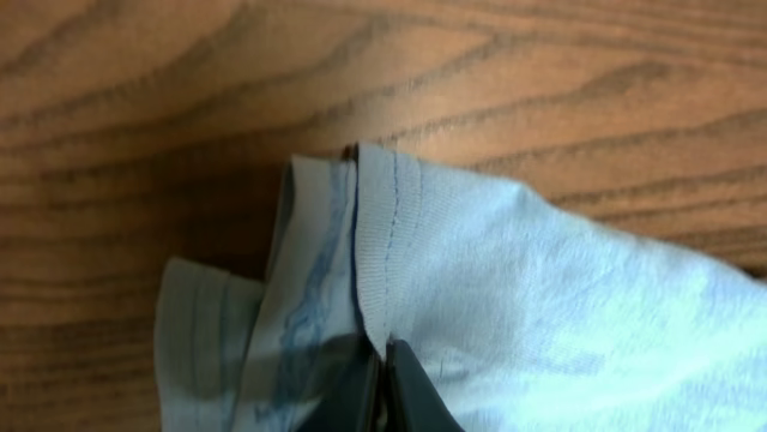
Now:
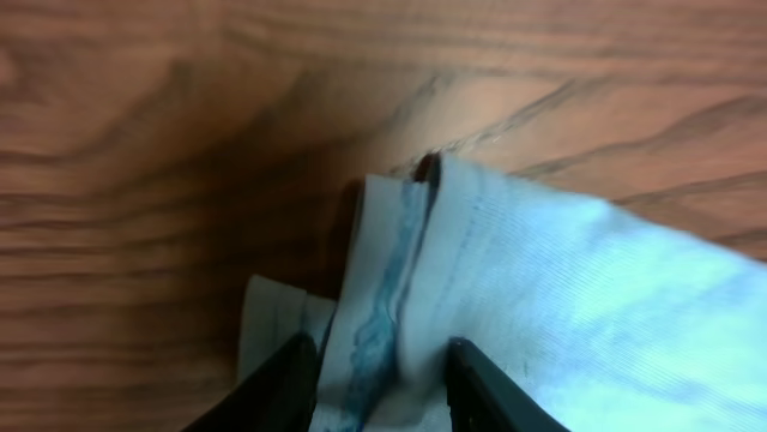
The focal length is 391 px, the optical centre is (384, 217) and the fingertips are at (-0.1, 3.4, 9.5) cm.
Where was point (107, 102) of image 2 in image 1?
[31, 22]
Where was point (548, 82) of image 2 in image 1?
[479, 34]
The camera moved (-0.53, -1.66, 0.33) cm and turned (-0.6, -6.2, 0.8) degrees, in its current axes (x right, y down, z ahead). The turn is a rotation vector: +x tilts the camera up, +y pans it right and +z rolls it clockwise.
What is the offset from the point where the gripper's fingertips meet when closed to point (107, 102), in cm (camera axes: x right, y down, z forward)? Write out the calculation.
In image 1: (31, 22)
Lens distortion: small
Corrected for the turn = (31, 22) rotated by (0.6, 6.2, -0.8) degrees = (97, 38)
Disparity in y = 38 − 102 = -64 px
Pixels from centre = 38 − 217 = -179 px
Depth = (focal length × move down − pixels from centre × move ahead) ÷ disparity = (391 × (-1.66) − (-179) × 0.33) ÷ (-64) = (-649.06 − (-59.07)) ÷ (-64) = -589.99 ÷ (-64) = 9.2 cm
Right of the camera = (x − centre x) × depth ÷ focal length = (107 − 384) × 9.2 ÷ 391 = -6.5 cm
Down from the camera = (y − centre y) × depth ÷ focal length = (102 − 217) × 9.2 ÷ 391 = -2.7 cm
From the fingertips = (right, down, depth) − fingertips = (-6.5, -2.7, 9.2) − (-0.1, 3.4, 9.5) = (-6.4, -6.1, -0.3) cm
Is that point where the fingertips would close? no
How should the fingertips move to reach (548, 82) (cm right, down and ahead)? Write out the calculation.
In image 1: (479, 34)
Lens distortion: small
Corrected for the turn = (479, 34) rotated by (0.6, 6.2, -0.8) degrees = (523, 21)
Disparity in y = 21 − 82 = -61 px
Pixels from centre = 21 − 217 = -196 px
Depth = (focal length × move down − pixels from centre × move ahead) ÷ disparity = (391 × (-1.66) − (-196) × 0.33) ÷ (-61) = (-649.06 − (-64.68)) ÷ (-61) = -584.38 ÷ (-61) = 9.6 cm
Right of the camera = (x − centre x) × depth ÷ focal length = (548 − 384) × 9.6 ÷ 391 = 4.0 cm
Down from the camera = (y − centre y) × depth ÷ focal length = (82 − 217) × 9.6 ÷ 391 = -3.3 cm
From the fingertips = (right, down, depth) − fingertips = (4.0, -3.3, 9.6) − (-0.1, 3.4, 9.5) = (4.1, -6.7, 0.1) cm
Is that point where the fingertips would close? no
